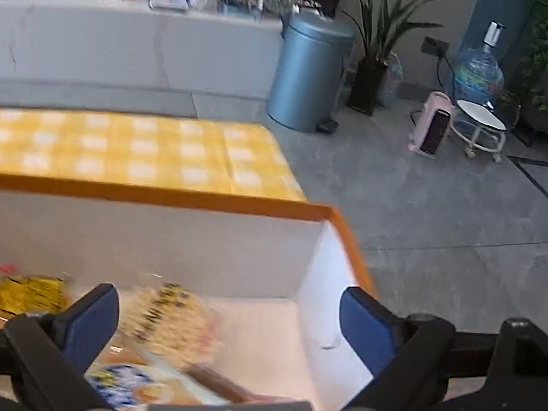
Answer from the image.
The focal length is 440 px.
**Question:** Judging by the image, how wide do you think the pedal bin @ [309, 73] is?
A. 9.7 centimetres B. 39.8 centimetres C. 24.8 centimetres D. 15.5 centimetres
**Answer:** C

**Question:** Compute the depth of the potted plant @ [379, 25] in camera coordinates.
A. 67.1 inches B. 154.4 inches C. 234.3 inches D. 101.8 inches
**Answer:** A

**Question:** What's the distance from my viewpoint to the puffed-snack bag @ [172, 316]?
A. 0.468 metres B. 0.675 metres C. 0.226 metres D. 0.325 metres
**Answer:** D

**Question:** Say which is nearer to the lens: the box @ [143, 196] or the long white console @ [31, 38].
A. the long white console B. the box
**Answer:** B

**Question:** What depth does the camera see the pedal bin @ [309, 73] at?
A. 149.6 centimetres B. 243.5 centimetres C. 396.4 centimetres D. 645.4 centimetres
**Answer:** A

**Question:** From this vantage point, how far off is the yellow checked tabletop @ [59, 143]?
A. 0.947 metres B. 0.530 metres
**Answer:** B

